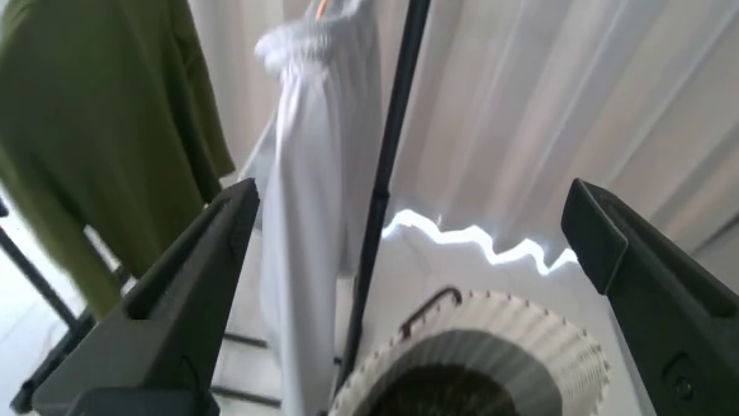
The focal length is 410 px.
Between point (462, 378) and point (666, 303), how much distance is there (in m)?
0.998

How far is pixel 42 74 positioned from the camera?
0.403m

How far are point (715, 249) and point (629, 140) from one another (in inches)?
15.84

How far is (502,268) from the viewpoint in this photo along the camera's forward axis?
1505mm

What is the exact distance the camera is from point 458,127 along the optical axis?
4.087 feet

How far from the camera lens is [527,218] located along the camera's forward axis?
146.0cm

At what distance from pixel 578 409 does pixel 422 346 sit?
32.4 centimetres

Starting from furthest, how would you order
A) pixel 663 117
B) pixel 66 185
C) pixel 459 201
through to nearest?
pixel 459 201, pixel 663 117, pixel 66 185

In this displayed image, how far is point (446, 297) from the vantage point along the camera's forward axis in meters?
0.792

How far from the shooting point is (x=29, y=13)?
383mm

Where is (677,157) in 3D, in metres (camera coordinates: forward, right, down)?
(1.215, 0.952, -0.155)

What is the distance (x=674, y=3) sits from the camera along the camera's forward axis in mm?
931

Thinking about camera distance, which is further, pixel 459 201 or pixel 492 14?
pixel 459 201

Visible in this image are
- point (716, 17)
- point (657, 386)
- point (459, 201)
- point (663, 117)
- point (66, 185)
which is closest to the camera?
point (657, 386)

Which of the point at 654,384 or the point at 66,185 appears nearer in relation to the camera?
the point at 654,384

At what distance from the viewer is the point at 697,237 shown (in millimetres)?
1244

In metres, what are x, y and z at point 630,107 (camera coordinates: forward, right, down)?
(1.129, 0.747, -0.288)

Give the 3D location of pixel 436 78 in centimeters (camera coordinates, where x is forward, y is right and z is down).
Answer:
(114.2, 19.1, -36.7)

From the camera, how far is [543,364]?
34.95 inches

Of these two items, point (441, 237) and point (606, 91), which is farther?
point (441, 237)

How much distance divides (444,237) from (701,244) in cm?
80.8

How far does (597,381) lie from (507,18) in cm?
84.2

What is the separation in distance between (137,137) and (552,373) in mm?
902
